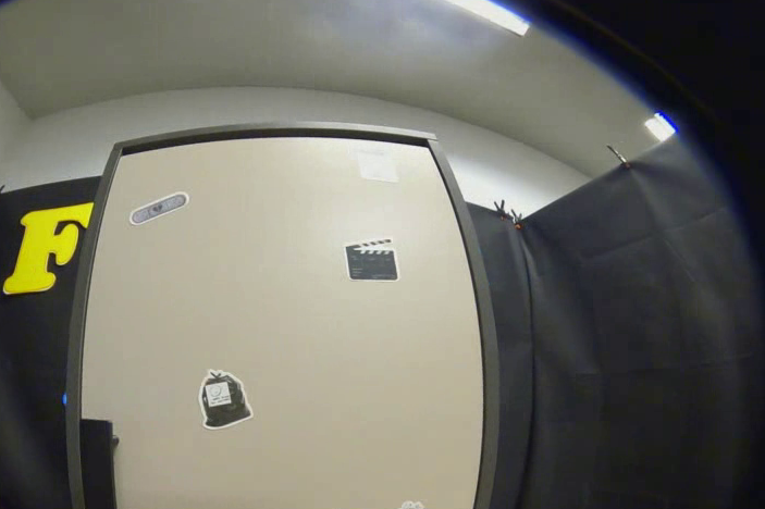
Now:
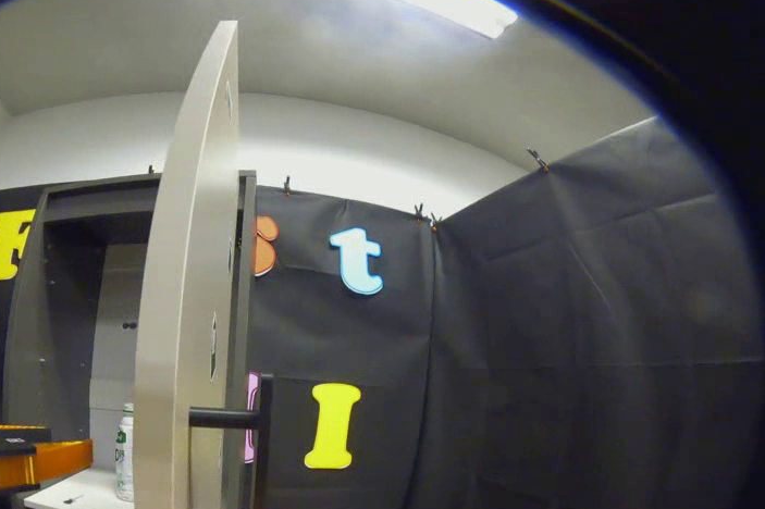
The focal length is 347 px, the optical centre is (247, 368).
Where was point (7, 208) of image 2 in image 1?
[36, 207]
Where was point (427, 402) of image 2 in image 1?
[535, 413]
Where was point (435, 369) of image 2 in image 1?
[541, 376]
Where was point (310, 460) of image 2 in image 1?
hidden
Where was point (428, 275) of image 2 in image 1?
[522, 276]
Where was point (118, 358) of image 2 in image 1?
hidden
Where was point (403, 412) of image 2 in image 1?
[515, 426]
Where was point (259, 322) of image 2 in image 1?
hidden
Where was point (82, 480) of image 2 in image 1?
out of view
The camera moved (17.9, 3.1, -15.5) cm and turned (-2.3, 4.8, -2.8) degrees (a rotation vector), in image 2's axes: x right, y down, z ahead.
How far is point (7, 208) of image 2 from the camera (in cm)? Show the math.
Match in image 1: (36, 207)
Lens distortion: too large to triangulate
Estimated depth ≈ 85.9 cm
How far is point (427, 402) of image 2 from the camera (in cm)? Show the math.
Match in image 1: (535, 413)
Lens distortion: too large to triangulate
Estimated depth ≈ 91.2 cm
